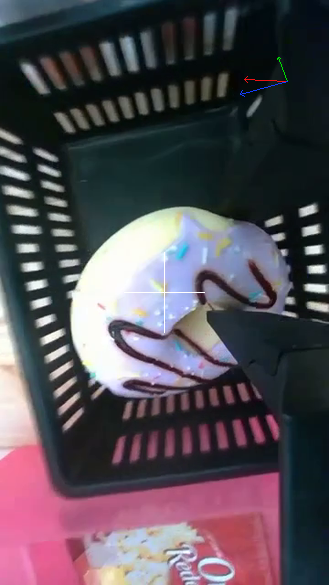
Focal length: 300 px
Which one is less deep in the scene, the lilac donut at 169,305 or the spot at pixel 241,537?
lilac donut at 169,305
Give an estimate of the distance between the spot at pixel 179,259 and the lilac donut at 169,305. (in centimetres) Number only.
1.5
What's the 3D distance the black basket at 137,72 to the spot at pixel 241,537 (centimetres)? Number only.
21.3
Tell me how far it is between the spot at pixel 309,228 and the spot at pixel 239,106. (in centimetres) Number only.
7.0
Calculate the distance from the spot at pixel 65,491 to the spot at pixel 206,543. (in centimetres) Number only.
8.8
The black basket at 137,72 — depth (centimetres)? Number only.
11.1
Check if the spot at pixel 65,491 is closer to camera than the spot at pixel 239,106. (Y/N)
Y
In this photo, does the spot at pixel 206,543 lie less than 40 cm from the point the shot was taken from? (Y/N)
Y
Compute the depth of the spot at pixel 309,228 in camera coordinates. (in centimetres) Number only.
10.8
